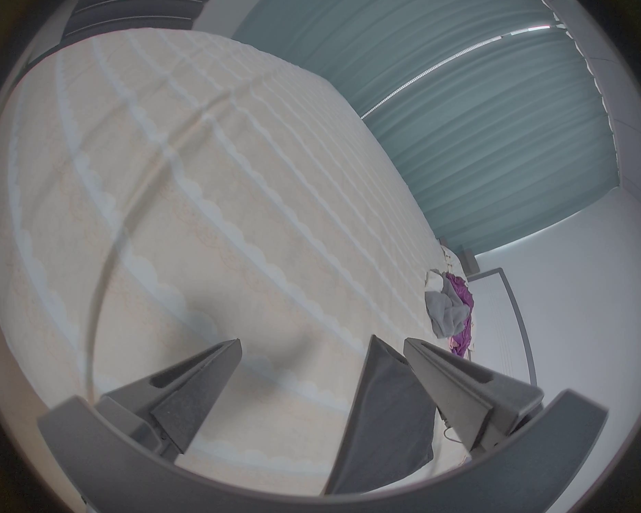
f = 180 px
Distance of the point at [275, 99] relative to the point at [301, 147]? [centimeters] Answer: 14.8 cm
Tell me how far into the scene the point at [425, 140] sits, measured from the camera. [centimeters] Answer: 109.6 cm
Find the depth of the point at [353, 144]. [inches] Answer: 21.3 in
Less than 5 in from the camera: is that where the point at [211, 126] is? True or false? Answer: false
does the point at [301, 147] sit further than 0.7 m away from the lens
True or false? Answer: false
